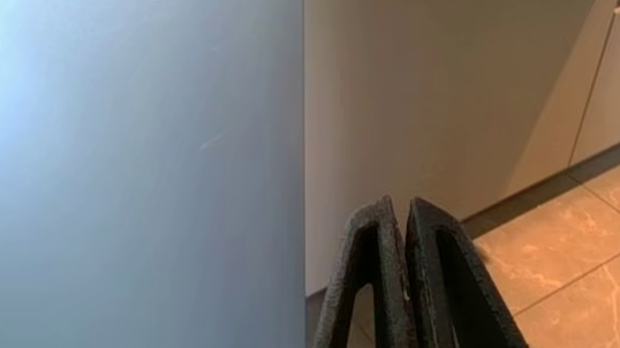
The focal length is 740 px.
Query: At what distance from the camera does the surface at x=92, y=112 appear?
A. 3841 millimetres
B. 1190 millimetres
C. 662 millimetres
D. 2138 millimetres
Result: C.
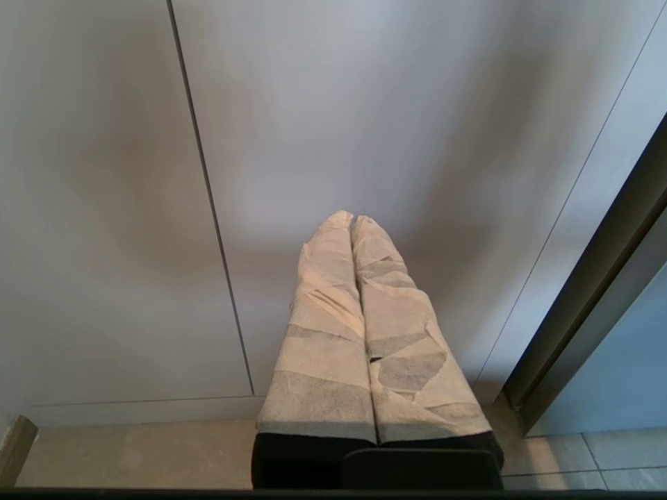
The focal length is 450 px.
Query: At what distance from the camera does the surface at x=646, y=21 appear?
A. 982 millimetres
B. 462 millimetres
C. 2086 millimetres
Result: B.
